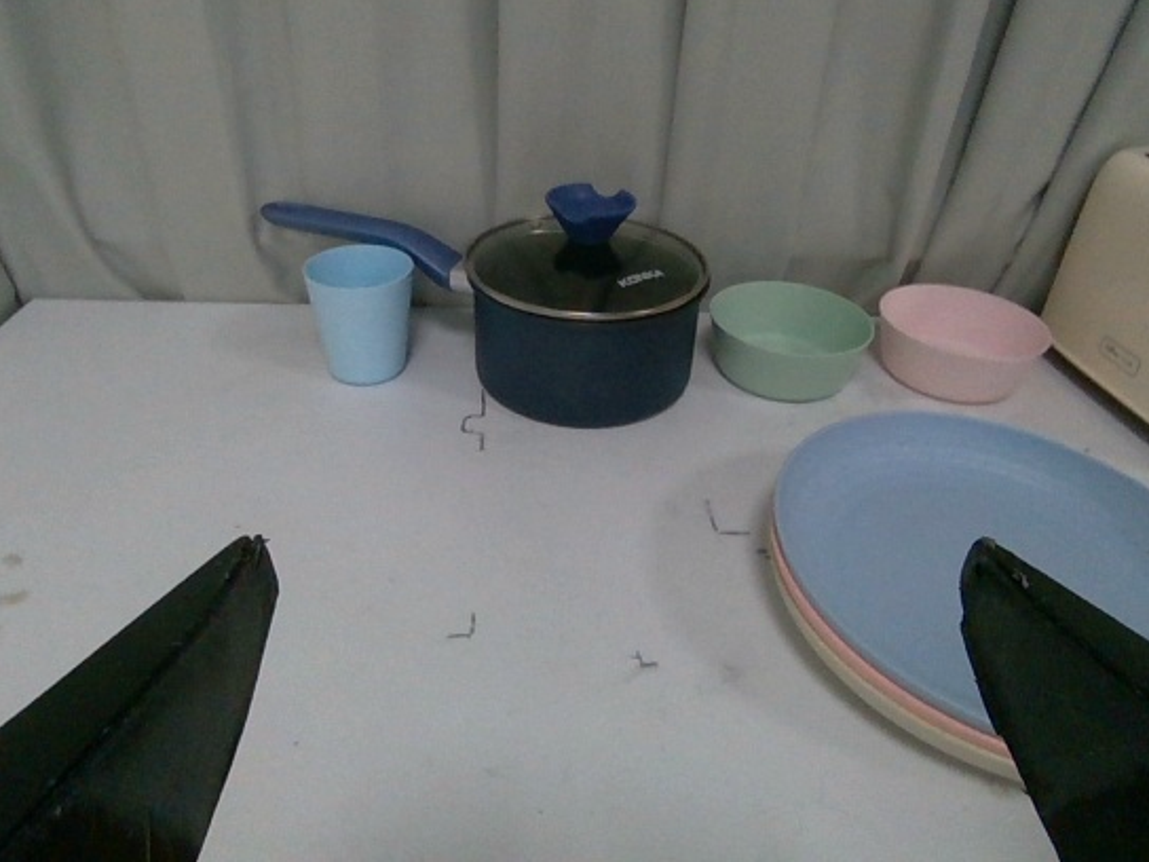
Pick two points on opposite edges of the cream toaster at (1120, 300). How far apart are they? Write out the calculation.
Actual span ≈ 17.9 cm
Edge pixels: (1120, 153), (1120, 402)
Span in the image = 402 - 153 = 249 px
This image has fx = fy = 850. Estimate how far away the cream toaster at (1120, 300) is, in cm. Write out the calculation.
Distance from the camera = focal length * actual span / span in the image = 850 * 17.9 / 249 = 61.1 cm
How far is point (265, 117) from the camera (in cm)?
61.5
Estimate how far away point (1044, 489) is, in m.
0.487
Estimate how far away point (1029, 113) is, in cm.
59.7
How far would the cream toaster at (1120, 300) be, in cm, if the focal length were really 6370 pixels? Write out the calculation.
Distance from the camera = focal length * actual span / span in the image = 6370 * 17.9 / 249 = 457.9 cm
